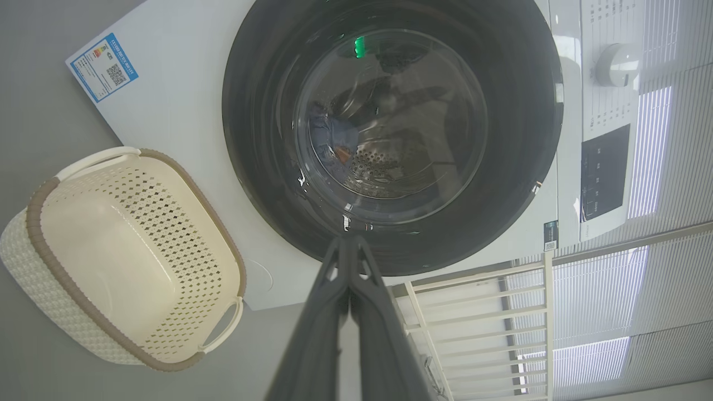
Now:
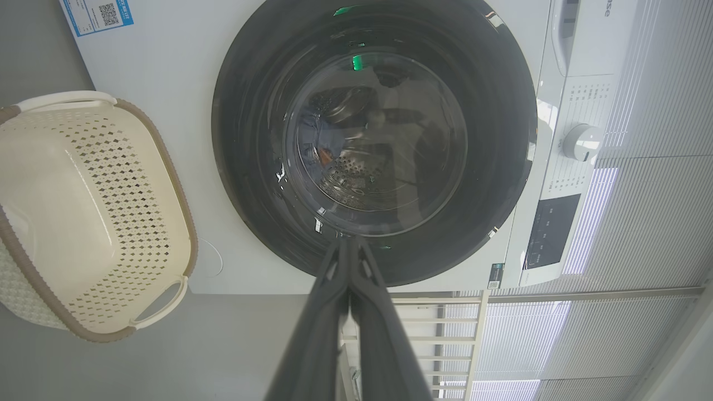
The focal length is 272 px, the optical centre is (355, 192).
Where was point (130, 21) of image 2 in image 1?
[135, 75]
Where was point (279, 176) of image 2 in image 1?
[301, 180]
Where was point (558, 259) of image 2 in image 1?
[620, 203]
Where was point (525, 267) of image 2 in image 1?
[582, 219]
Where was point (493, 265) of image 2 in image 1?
[546, 224]
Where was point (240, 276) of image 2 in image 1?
[291, 286]
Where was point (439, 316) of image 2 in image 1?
[501, 289]
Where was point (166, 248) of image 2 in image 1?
[218, 274]
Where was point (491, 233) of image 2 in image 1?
[535, 189]
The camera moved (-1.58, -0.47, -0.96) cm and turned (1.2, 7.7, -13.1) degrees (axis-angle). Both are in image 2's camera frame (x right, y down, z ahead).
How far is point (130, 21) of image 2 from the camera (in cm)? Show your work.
Match in image 1: (135, 75)
Lens distortion: too large to triangulate
Estimated depth ≈ 34.5 cm
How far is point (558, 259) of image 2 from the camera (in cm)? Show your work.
Match in image 1: (620, 203)
Lens distortion: too large to triangulate
Estimated depth ≈ 47.8 cm
